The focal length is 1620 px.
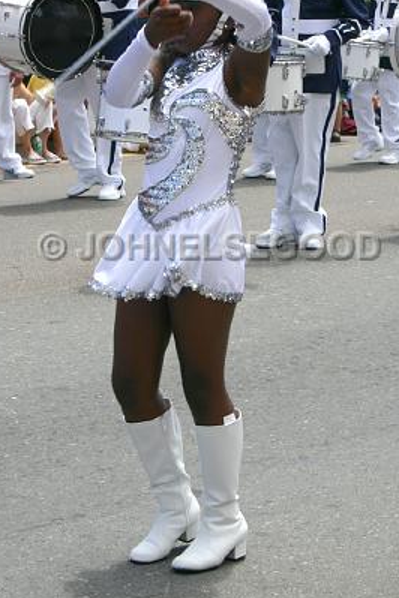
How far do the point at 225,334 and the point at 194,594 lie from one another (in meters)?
0.72

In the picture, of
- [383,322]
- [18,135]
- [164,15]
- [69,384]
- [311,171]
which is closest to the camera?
[164,15]

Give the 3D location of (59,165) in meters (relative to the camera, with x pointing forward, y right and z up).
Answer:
(13.83, -1.20, 1.14)

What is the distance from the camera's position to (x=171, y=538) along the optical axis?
4.66 m

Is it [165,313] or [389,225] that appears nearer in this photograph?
[165,313]

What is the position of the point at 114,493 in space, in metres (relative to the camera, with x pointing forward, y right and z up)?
(5.19, -0.27, -0.62)

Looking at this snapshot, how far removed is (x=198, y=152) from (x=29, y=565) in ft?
4.12

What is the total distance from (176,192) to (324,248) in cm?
516

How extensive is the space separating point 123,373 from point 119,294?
0.22 metres

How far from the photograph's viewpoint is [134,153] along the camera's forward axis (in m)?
14.8

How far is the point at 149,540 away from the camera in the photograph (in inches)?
183

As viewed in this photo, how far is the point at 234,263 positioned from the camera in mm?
4538

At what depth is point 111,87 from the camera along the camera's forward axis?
456 centimetres

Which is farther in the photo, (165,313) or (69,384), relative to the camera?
(69,384)

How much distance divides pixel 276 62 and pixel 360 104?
18.3ft

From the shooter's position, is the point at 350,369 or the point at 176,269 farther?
the point at 350,369

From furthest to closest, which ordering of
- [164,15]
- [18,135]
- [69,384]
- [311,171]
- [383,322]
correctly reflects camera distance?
[18,135] > [311,171] > [383,322] > [69,384] > [164,15]

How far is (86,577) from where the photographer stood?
4.53 meters

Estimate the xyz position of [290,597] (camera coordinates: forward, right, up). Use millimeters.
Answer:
(4434, 246, -810)

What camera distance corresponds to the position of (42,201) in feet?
37.4

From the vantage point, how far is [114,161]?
11.5 m

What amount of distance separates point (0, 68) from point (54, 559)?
8604 millimetres

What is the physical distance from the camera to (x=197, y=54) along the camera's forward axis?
4.55 metres
